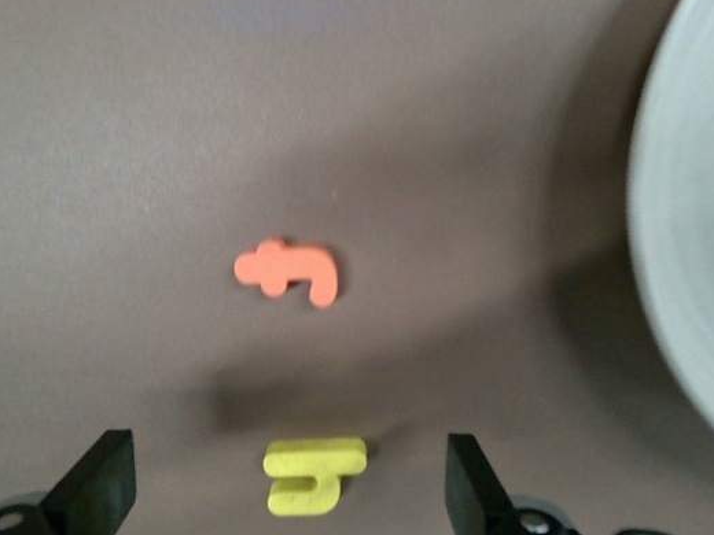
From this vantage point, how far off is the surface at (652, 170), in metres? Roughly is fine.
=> 0.13
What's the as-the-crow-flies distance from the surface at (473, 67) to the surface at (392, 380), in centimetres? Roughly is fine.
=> 10
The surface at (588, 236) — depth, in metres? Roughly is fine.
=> 0.16
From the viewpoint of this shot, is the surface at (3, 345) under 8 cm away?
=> no
